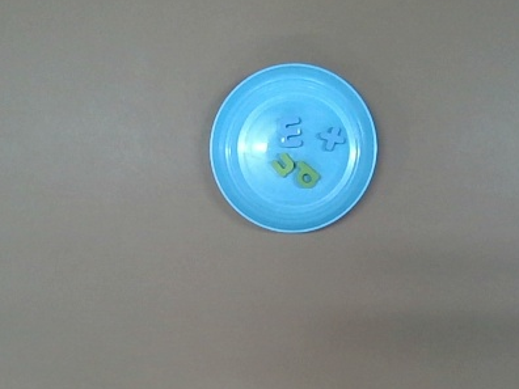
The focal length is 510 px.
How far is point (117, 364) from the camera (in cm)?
67.8
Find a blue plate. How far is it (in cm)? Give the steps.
Location: (292, 142)
Edge pixels: (255, 73), (330, 223)
Apparent size = sqrt((330 - 255)**2 + (223 - 73)**2) = 168 px
Physical size ~ 20.0 cm
Depth = focal length * physical size / apparent size = 510 * 20.0 / 168 = 60.7 cm
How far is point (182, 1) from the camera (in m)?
0.613
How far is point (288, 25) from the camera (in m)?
0.610
